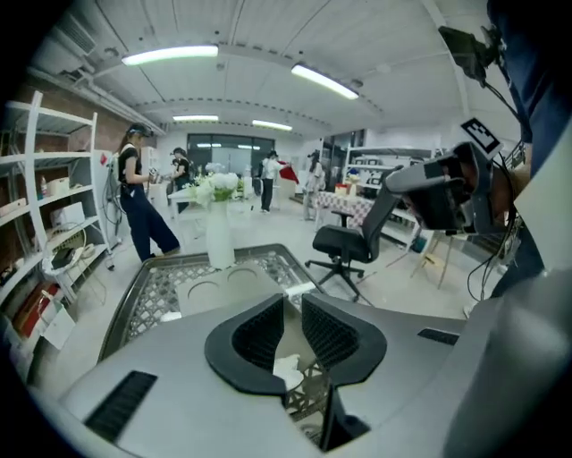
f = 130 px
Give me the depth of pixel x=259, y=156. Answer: 5.00 meters
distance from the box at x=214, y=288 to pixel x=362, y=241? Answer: 1.22 meters
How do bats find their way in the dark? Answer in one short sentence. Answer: Many bats use echolocation, listening for the echoes of their own calls.
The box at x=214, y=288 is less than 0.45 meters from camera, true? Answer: Yes
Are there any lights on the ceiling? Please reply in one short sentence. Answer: Yes, several bright light panels are on the ceiling.
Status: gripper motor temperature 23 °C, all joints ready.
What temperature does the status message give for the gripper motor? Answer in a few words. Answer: 23 °C
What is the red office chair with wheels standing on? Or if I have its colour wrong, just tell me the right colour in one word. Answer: Black
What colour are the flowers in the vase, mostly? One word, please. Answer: White
